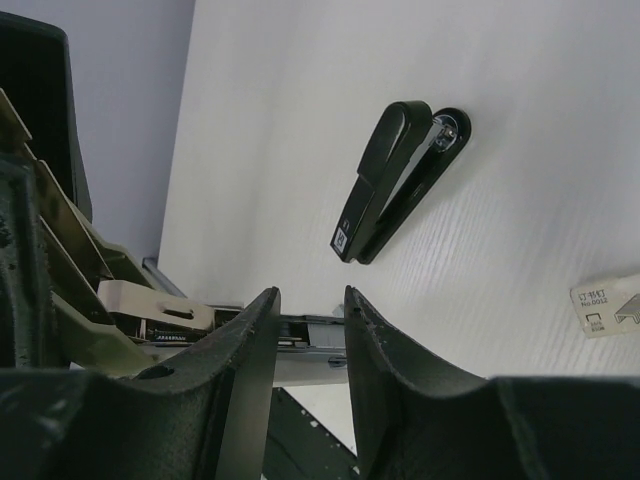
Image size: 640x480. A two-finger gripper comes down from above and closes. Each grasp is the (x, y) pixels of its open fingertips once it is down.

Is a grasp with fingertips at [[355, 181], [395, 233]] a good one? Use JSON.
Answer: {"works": true}

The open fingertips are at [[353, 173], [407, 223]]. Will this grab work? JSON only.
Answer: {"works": true}

